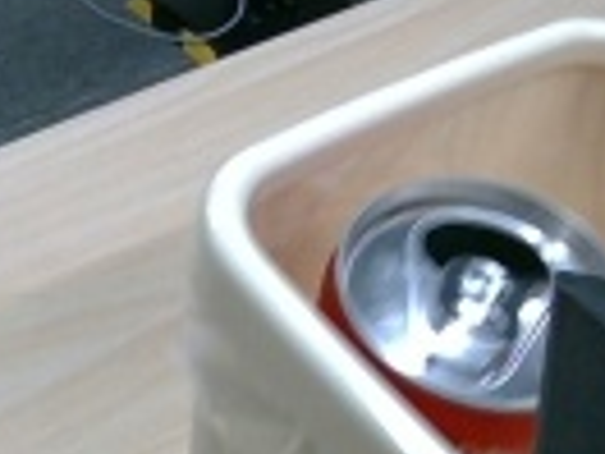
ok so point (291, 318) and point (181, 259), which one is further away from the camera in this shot Point (181, 259).
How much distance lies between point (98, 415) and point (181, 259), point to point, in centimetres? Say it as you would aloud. Eight centimetres.
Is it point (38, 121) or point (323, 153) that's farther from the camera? Point (38, 121).
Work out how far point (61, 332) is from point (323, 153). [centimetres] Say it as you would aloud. Seventeen centimetres.
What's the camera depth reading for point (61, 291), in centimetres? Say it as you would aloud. Thirty-seven centimetres.
